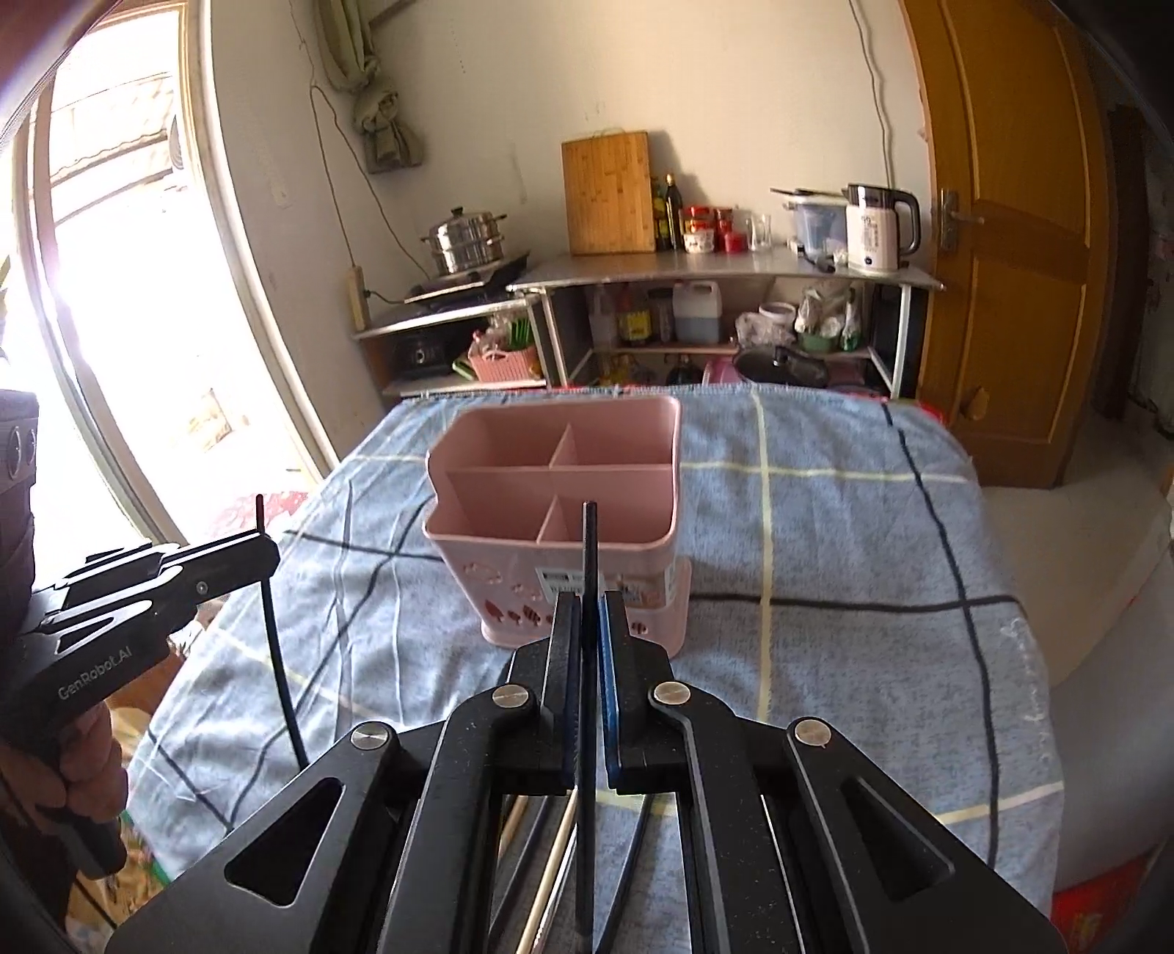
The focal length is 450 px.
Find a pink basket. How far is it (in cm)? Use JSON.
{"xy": [495, 365], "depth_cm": 135.6}
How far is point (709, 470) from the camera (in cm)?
41.7
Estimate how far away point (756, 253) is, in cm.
115.8
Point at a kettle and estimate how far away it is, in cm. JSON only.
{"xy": [874, 227], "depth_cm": 78.5}
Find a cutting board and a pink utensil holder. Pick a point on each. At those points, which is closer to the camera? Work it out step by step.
Cutting board: pixel (605, 170), depth ≈ 122.8 cm
Pink utensil holder: pixel (515, 475), depth ≈ 26.6 cm
Depths: 26.6 < 122.8
Closer to the camera: pink utensil holder
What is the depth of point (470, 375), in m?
1.434
